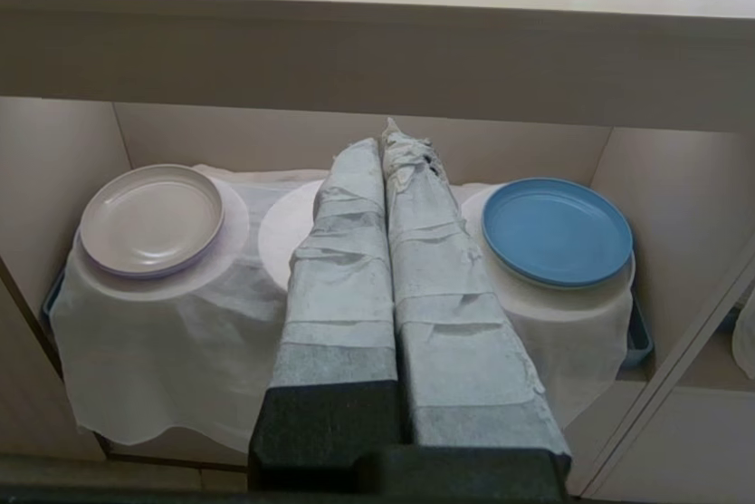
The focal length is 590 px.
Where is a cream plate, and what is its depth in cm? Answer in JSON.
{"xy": [150, 218], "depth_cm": 81.4}
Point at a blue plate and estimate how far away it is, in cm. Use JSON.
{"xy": [554, 228], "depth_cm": 80.1}
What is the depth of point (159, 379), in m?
0.751
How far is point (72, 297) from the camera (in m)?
0.752
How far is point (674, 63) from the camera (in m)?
0.425
